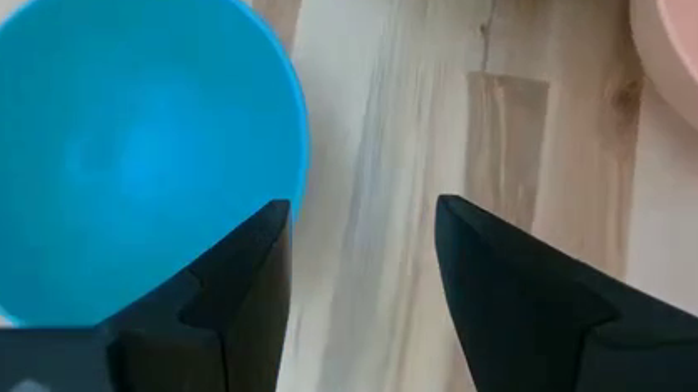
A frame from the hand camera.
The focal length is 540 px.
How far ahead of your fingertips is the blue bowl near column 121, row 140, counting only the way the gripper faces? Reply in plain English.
Measured along the approach axis, the fingertips are short of the blue bowl near column 121, row 140 by 15.8 cm.
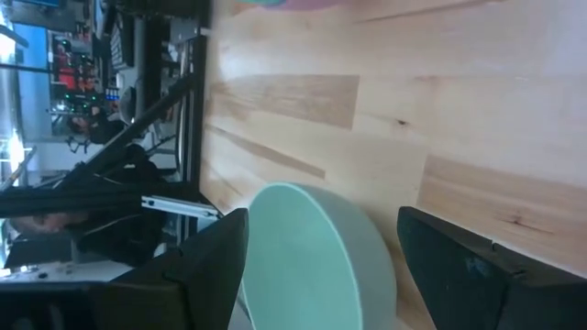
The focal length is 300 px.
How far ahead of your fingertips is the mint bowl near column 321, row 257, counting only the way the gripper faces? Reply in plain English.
Measured along the approach axis, the fingertips are short of the mint bowl near column 321, row 257 by 11.7 cm.
